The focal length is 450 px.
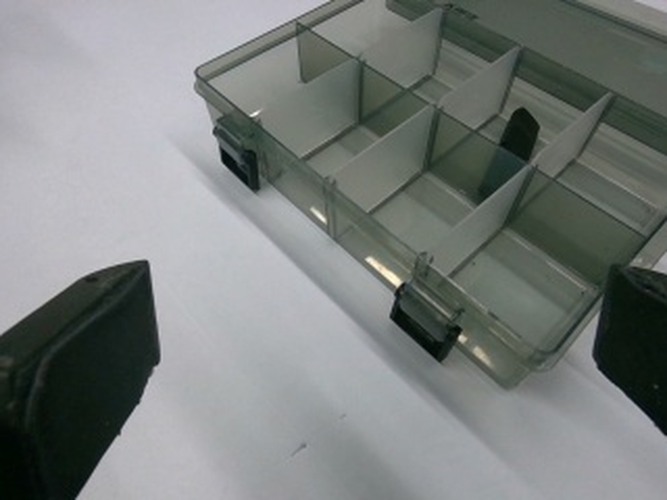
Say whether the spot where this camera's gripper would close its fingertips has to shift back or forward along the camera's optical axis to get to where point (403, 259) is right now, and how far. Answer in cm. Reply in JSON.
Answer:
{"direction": "forward", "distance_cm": 5.1}

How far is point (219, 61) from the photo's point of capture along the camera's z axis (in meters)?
0.219

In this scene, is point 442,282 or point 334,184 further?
point 334,184

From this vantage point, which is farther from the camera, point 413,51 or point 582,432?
point 413,51

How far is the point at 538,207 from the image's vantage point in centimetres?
18.9

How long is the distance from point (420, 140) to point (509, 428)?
124 millimetres

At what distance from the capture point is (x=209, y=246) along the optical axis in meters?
0.209

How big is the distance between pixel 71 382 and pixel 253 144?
6.13 inches

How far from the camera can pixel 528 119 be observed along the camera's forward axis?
234 mm

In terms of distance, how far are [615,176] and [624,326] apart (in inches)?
7.02

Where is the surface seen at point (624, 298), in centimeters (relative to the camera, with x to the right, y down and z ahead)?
(5.1, 0.9, 7.9)

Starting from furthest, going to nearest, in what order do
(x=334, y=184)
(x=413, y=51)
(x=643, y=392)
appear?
(x=413, y=51) > (x=334, y=184) > (x=643, y=392)

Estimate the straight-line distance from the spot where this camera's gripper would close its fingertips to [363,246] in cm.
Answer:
7.4

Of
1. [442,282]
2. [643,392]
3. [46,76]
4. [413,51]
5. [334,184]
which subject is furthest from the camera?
[46,76]

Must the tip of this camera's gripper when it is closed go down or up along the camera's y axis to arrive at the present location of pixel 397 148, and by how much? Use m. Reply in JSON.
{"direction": "up", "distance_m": 0.050}

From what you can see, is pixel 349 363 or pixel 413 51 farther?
pixel 413 51

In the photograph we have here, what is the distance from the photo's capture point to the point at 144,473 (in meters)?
0.157

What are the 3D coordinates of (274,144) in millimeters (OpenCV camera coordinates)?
(-25, -44, 190)

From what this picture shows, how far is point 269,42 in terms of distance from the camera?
0.234 metres

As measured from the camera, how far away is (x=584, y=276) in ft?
0.631

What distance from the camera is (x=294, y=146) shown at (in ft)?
0.738

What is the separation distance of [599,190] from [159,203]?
0.217m

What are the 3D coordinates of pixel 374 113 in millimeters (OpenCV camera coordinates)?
(21, -71, 234)

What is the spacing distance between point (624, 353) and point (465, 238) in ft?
0.323

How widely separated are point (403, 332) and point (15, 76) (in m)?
0.289

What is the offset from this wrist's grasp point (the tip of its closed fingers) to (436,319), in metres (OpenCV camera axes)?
(0.026, 0.018, 0.045)

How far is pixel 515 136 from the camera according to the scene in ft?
0.750
